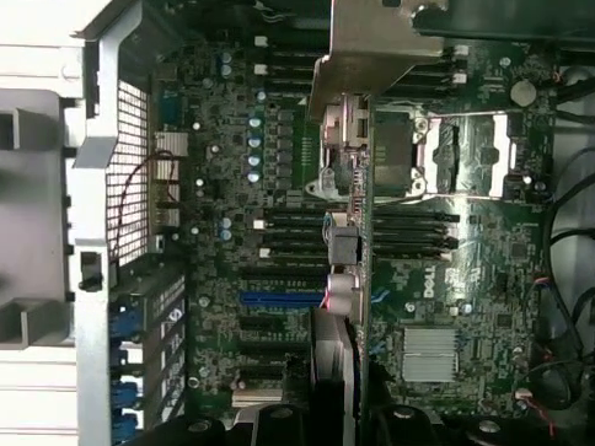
Along the camera's viewing axis, the surface at (116, 177) is 279 mm out.
The distance between the lens and the surface at (229, 327) is 390 mm.
The nearer to the camera, of the surface at (428, 161) and the surface at (348, 108), is the surface at (348, 108).
The surface at (207, 204) appears at a camera distance of 378 mm.
From where the picture was taken, the surface at (110, 33) is about 236 mm away.
The surface at (176, 108) is at a depth of 369 mm.
